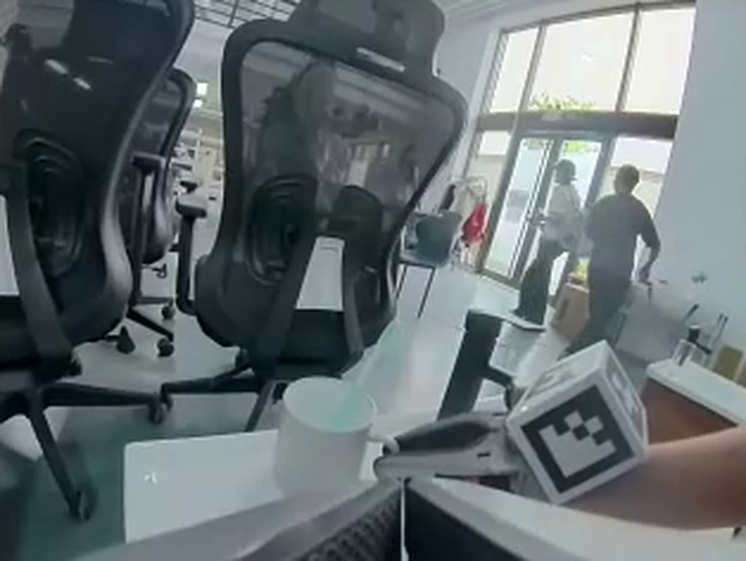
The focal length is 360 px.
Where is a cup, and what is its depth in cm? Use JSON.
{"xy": [324, 431], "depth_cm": 27.5}
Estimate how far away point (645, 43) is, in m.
3.414
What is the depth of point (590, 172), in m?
4.169
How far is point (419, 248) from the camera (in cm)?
266.2
